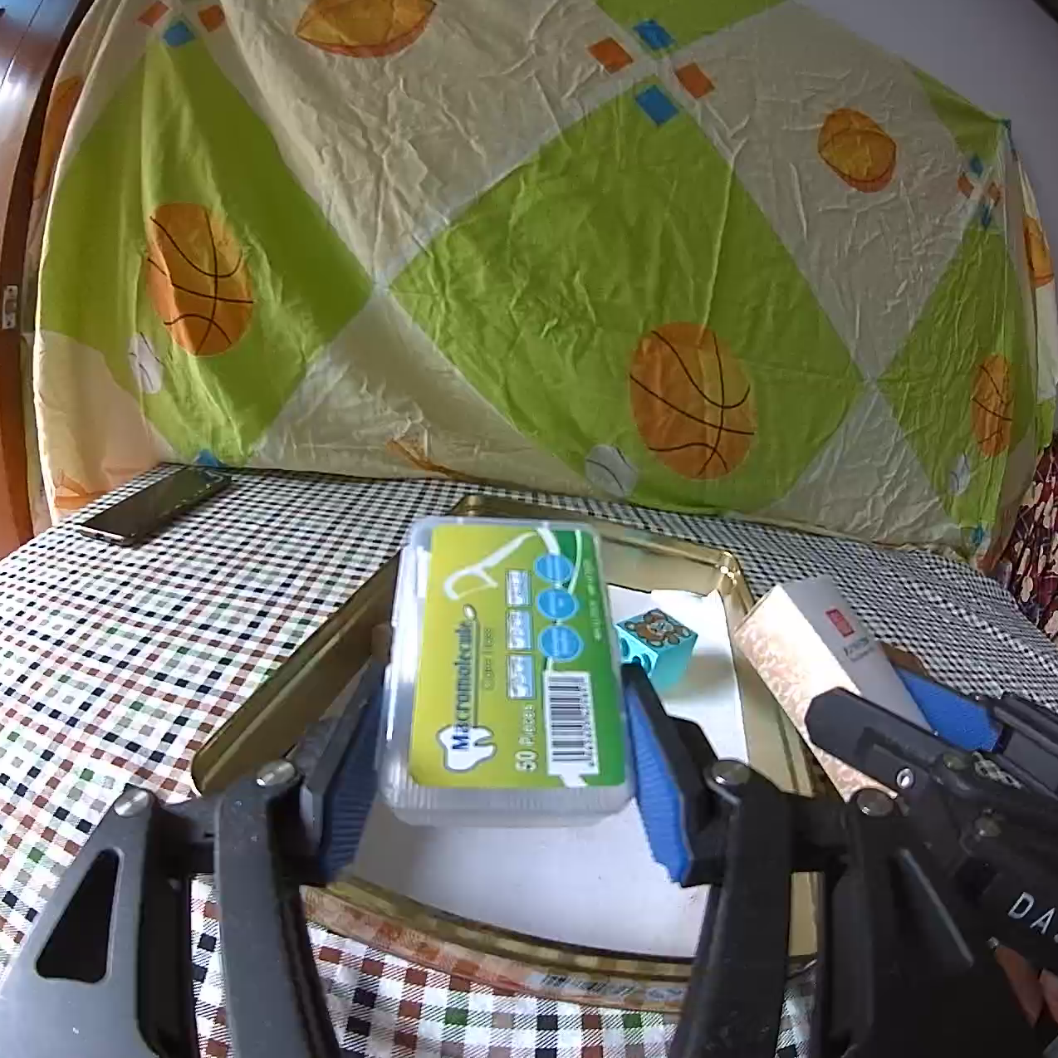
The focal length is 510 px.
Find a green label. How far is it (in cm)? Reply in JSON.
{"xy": [516, 703], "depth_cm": 10.0}
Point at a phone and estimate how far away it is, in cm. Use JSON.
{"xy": [160, 501], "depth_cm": 38.0}
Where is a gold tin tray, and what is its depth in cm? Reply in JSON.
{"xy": [644, 560], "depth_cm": 34.6}
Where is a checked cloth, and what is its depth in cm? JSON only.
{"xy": [82, 666], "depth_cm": 19.6}
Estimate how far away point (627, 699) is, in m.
0.103
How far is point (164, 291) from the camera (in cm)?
37.2
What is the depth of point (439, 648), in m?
0.107
